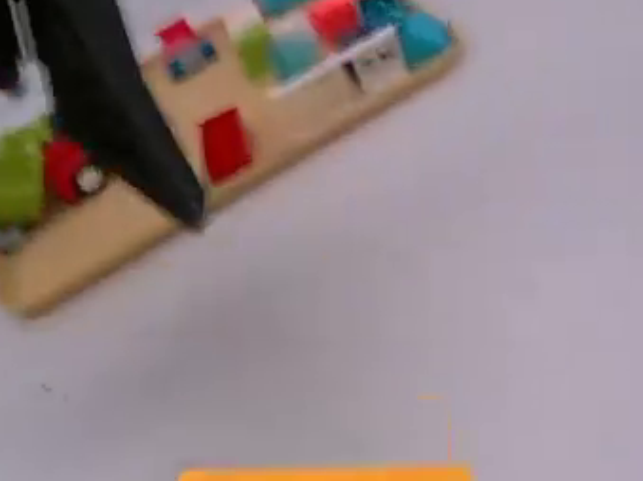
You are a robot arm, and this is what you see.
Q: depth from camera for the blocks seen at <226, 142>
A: The distance from the camera to the blocks seen at <226, 142> is 0.522 meters.
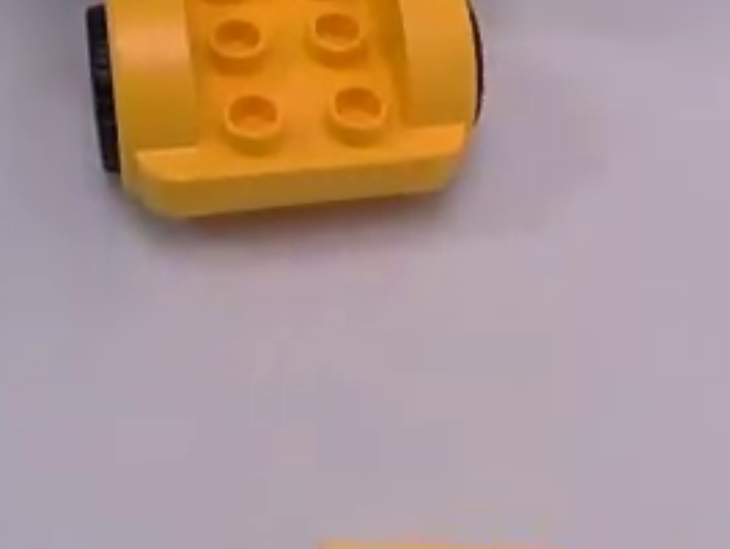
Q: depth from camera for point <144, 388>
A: The distance from the camera to point <144, 388> is 0.163 meters.
